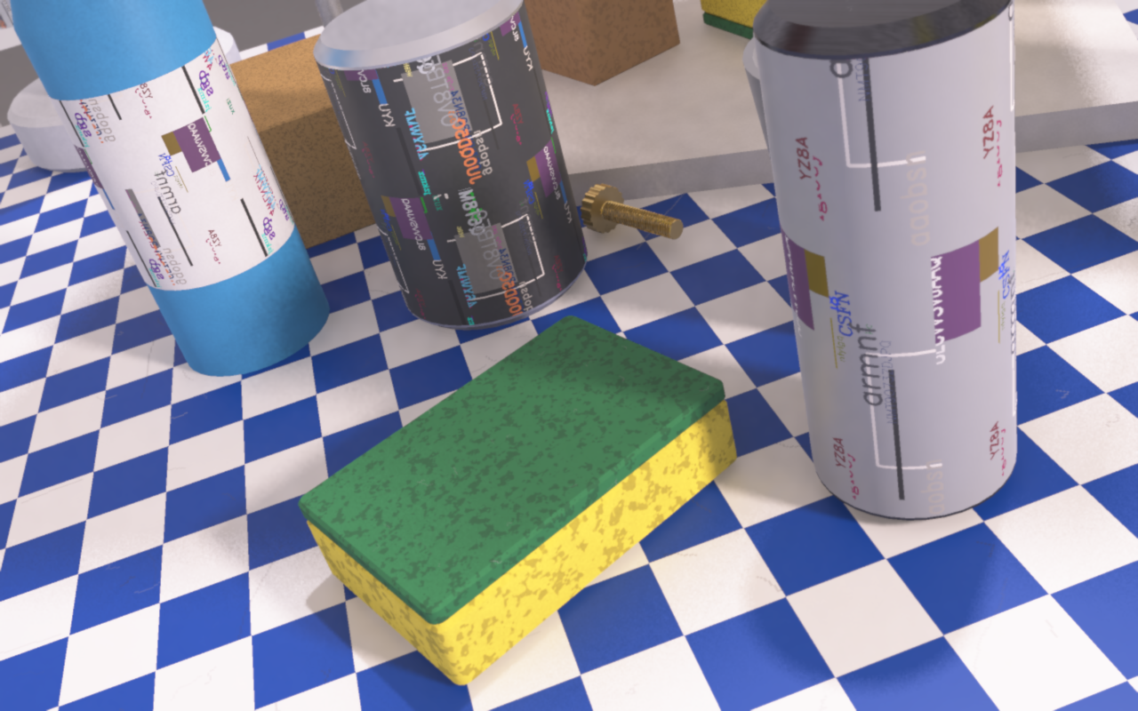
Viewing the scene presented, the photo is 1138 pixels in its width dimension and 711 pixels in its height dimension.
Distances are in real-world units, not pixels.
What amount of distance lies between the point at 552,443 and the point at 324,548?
0.07 meters

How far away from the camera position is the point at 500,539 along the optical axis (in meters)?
0.28

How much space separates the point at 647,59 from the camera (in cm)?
55.7

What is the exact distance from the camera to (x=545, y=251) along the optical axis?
40.6 centimetres

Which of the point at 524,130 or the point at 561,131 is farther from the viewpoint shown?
the point at 561,131

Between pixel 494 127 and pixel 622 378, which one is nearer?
pixel 622 378

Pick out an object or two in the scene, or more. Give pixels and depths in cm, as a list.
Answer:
- sponge (519, 490): 29.3 cm

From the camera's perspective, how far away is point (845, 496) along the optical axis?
0.971ft

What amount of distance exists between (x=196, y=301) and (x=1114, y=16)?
1.285ft

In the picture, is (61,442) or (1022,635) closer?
(1022,635)

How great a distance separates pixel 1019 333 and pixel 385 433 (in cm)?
20.5

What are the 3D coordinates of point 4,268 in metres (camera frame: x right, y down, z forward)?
(-0.284, -0.044, 0.568)

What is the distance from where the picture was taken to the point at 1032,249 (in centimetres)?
37.9

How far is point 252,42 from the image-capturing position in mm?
3923

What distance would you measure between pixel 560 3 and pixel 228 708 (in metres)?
0.36

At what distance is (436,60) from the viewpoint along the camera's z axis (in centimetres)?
35.6

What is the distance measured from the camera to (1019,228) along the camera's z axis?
0.39 metres

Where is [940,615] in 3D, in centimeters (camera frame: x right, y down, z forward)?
(8.8, 6.2, 26.7)
